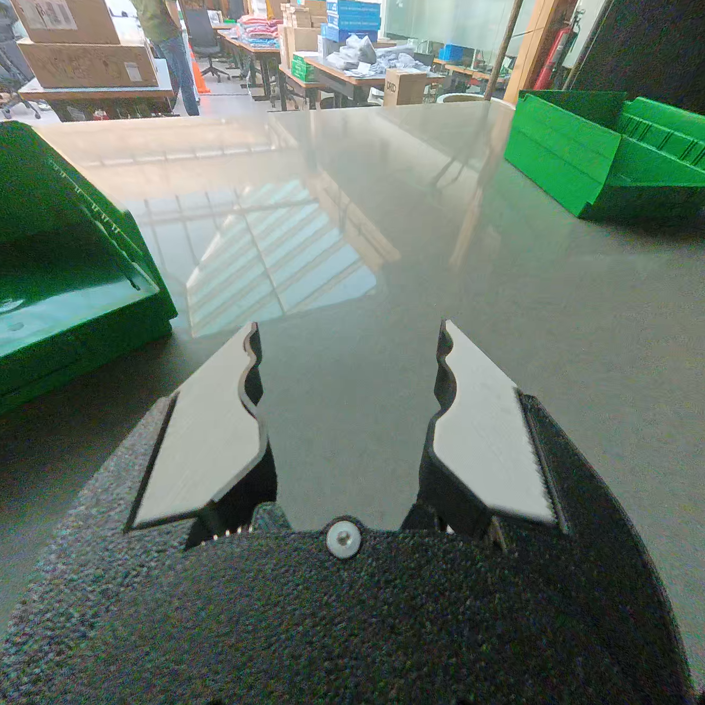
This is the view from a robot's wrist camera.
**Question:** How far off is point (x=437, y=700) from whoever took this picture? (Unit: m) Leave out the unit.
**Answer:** 0.037

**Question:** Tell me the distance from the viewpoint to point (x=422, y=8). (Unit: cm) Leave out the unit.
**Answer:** 426.7

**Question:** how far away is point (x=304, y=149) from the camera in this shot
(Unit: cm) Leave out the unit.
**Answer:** 58.3

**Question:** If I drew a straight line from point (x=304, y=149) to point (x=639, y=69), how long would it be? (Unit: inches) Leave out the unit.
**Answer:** 46.6

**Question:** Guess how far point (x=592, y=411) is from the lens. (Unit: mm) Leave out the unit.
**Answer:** 225

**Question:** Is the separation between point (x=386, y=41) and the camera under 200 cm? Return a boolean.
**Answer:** false

